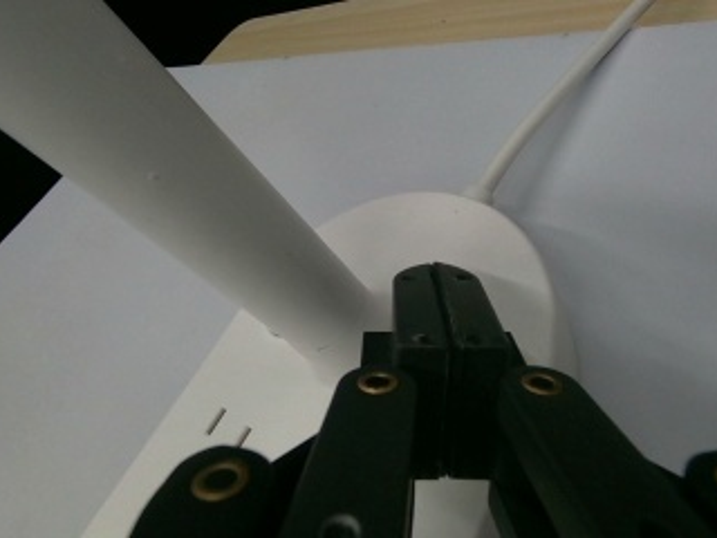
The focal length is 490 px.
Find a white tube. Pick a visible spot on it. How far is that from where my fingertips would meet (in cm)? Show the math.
Where the fingertips would meet: pixel (420, 297), depth ≈ 11.2 cm
White tube: pixel (41, 61), depth ≈ 6.1 cm
Forward = object depth − fingertip depth = 6.1 − 11.2 = -5.1 cm
Right of the fingertips ≈ -5.2 cm
Down from the fingertips ≈ -3.3 cm
Total distance = √(forward² + right² + down²) = √((-5.1)² + (-5.2)² + (-3.3)²) = 8.0 cm
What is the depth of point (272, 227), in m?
0.090
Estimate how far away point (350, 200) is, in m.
0.211
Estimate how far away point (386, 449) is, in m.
0.056
